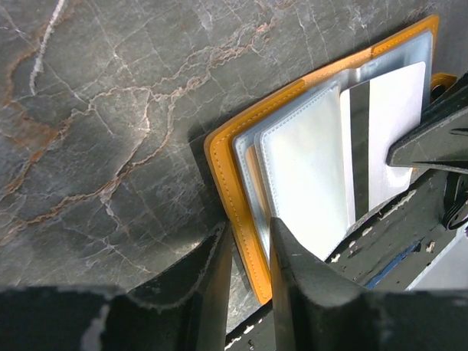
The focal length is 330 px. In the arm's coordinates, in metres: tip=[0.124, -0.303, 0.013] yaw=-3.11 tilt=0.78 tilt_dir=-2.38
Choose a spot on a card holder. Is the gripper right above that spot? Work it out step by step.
Card holder: pixel (217, 145)
Where the gripper would land: (247, 225)
Error right in the image ≈ -0.014 m
Error up in the image ≈ 0.039 m
Image right, in the arm's axes = (cos(yaw), sin(yaw)) = (cos(-3.11), sin(-3.11)) = (-1.000, -0.032)
Image up, in the arm's axes = (-sin(yaw), cos(yaw)) = (0.032, -1.000)
Move = error right · image right + error up · image up = -0.014 · (-1.000, -0.032) + 0.039 · (0.032, -1.000) = (0.015, -0.039) m
New position = tip + move = (0.124, -0.303) + (0.015, -0.039) = (0.139, -0.342) m
Distance to move = √(0.015² + (-0.039)²) = 0.042 m
Lined up (within 0.02 m)? 0.042 ≥ 0.02, so no
